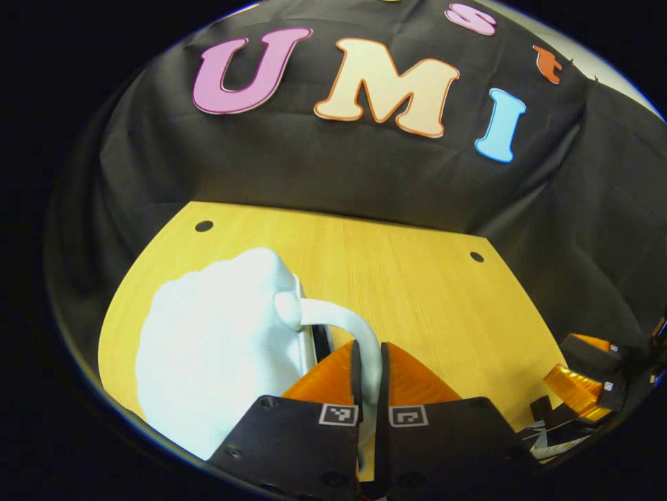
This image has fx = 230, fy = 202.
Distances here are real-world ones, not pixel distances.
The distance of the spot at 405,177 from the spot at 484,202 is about 13 in.
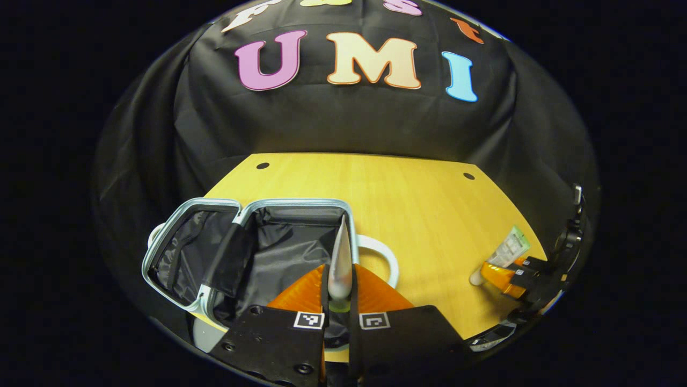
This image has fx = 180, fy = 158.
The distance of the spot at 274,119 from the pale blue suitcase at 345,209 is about 21 in.
